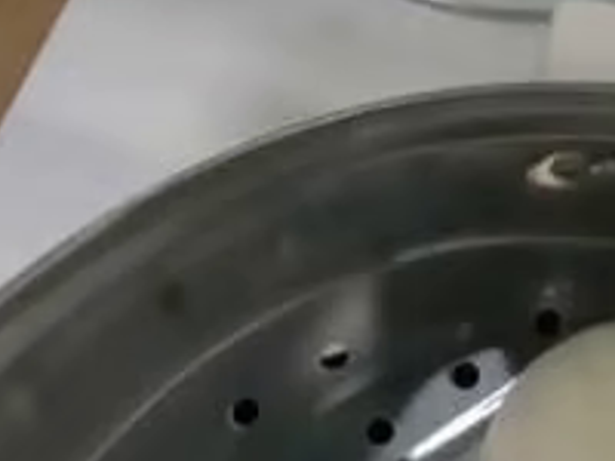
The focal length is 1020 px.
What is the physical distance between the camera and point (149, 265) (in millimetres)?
206

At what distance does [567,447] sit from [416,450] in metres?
0.053

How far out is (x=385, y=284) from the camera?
0.839 feet

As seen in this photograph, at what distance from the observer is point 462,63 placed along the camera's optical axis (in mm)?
462

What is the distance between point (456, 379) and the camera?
0.826 feet

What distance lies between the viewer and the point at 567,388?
0.680 feet

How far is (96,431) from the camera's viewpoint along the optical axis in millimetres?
248

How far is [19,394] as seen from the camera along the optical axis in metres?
0.212

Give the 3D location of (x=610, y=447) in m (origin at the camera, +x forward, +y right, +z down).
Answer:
(0.195, 0.059, 0.043)

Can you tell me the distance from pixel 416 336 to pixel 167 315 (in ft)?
0.199

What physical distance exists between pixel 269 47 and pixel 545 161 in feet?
0.937

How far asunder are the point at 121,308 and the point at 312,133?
0.051 m

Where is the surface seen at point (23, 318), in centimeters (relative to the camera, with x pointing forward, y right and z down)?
(20.0, -4.8, 1.6)

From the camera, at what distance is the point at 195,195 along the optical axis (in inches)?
7.94

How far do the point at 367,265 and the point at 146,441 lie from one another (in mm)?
65

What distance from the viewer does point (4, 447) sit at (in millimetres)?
222

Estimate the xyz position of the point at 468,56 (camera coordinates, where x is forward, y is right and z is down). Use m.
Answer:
(0.462, 0.073, -0.079)

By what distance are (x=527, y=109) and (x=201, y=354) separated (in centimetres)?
10.0
